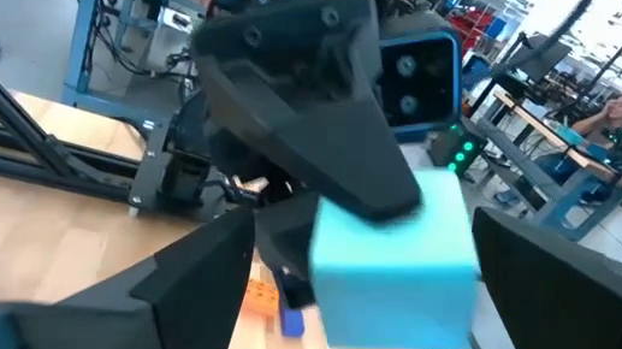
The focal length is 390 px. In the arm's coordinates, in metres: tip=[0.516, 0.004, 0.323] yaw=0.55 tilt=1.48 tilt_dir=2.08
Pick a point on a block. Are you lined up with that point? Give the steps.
Block: pixel (395, 270)
Going straight down, the gripper lands at: (363, 231)
Error right in the picture ≈ 0.001 m
Error up in the picture ≈ -0.024 m
Picture right, in the arm's axes = (cos(yaw), sin(yaw)) = (cos(0.55), sin(0.55)) = (0.853, 0.523)
Picture up, in the arm's axes = (-sin(yaw), cos(yaw)) = (-0.523, 0.853)
Move = error right · picture right + error up · picture up = 0.001 · (0.853, 0.523) + (-0.024) · (-0.523, 0.853) = (0.013, -0.020) m
Target = tip + move = (0.516, 0.004) + (0.013, -0.020) = (0.529, -0.016) m
Length of the move = √(0.013² + (-0.020)²) = 0.024 m
Lined up (within 0.02 m)? 0.024 ≥ 0.02, so no
